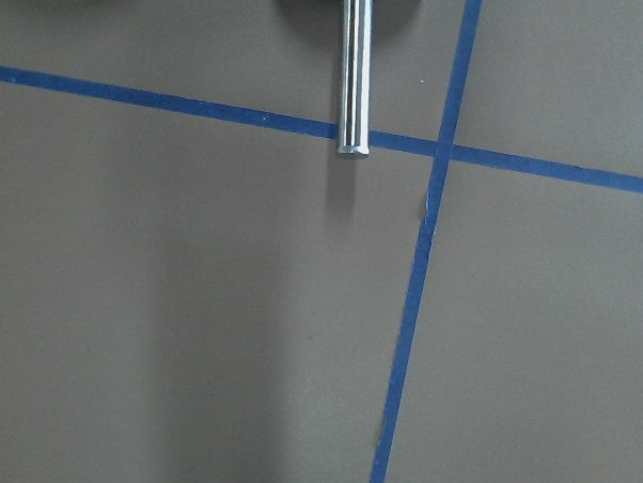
Input: Give me the range from the camera to the point at (527, 427). (in m)
Output: Roughly 0.335 metres.
Input: If you stretched a string from the point at (527, 427) straight to the point at (381, 302), how long would it be? (in m)
Output: Looks like 0.130 metres.
Input: How far does the camera sit from the point at (441, 410)? (in m)
Output: It's 0.335 metres away.
